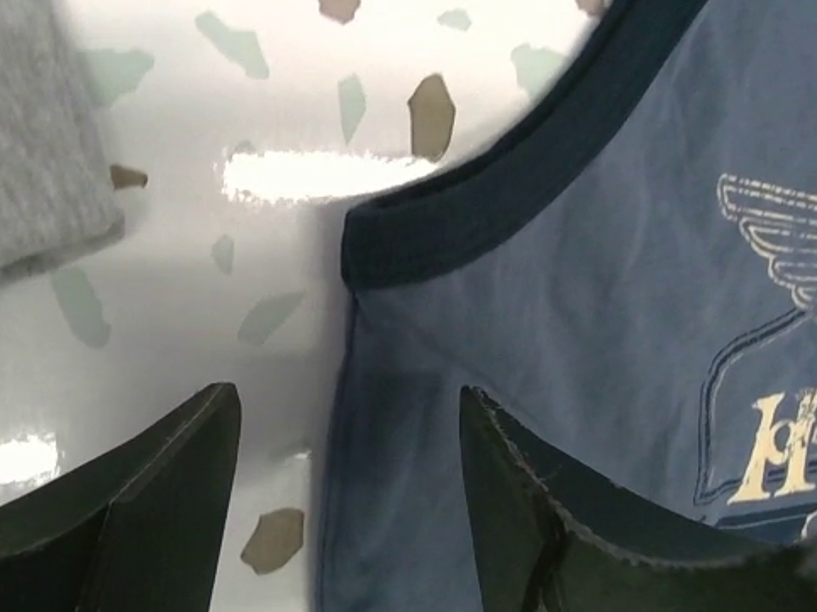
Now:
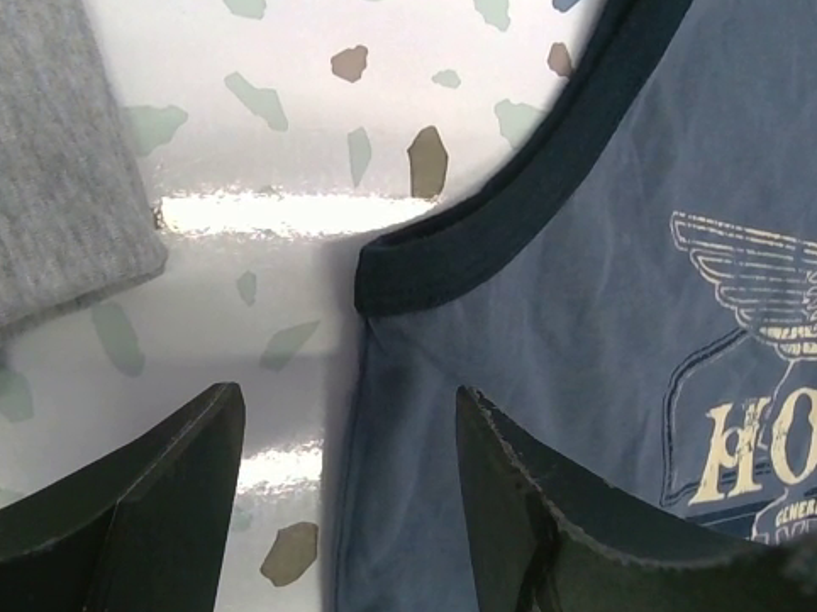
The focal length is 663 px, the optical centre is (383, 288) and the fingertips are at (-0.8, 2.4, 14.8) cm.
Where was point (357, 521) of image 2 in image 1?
[344, 510]
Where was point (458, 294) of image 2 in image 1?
[457, 265]
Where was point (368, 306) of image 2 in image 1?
[354, 276]
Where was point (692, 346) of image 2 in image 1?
[738, 328]
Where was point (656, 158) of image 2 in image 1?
[703, 113]
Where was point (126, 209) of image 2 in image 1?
[68, 165]
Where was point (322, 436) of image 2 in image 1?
[307, 418]
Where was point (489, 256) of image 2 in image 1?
[495, 223]
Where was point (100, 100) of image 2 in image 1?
[45, 42]
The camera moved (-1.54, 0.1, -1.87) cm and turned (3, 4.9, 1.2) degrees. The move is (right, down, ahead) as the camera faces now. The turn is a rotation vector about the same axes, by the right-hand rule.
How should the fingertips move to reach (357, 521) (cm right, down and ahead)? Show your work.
Same point in image 1: (344, 510)
Lens distortion: small
Without the rotation = (344, 510) rotated by (-3, -4.9, -1.2) degrees = (291, 553)
Disparity in x = 291 - 357 = -66 px
Pixels from centre = 291 - 383 = -92 px
Depth = (focal length * move right - pixels from centre * move ahead) / disparity = (663 * (-1.54) - (-92) * (-1.87)) / (-66) = (-1021.02 - 172.04) / (-66) = -1193.06 / (-66) = 18.1 cm
Right of the camera = (x - centre x) * depth / focal length = (357 - 383) * 18.1 / 663 = -0.7 cm
Down from the camera = (y - centre y) * depth / focal length = (521 - 288) * 18.1 / 663 = 6.4 cm
Offset = (right, down, depth) - fingertips = (-0.7, 6.4, 18.1) - (-0.8, 2.4, 14.8) = (0.1, 4.0, 3.3) cm
Between the fingers? no
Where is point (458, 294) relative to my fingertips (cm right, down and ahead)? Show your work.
Same point in image 1: (457, 265)
Lens distortion: small
Without the rotation = (457, 265) rotated by (-3, -4.9, -1.2) degrees = (400, 299)
Disparity in x = 400 - 458 = -58 px
Pixels from centre = 400 - 383 = 17 px
Depth = (focal length * move right - pixels from centre * move ahead) / disparity = (663 * (-1.54) - 17 * (-1.87)) / (-58) = (-1021.02 - (-31.79)) / (-58) = -989.23 / (-58) = 17.1 cm
Right of the camera = (x - centre x) * depth / focal length = (458 - 383) * 17.1 / 663 = 1.9 cm
Down from the camera = (y - centre y) * depth / focal length = (294 - 288) * 17.1 / 663 = 0.2 cm
Offset = (right, down, depth) - fingertips = (1.9, 0.2, 17.1) - (-0.8, 2.4, 14.8) = (2.7, -2.2, 2.3) cm
Between the fingers? no
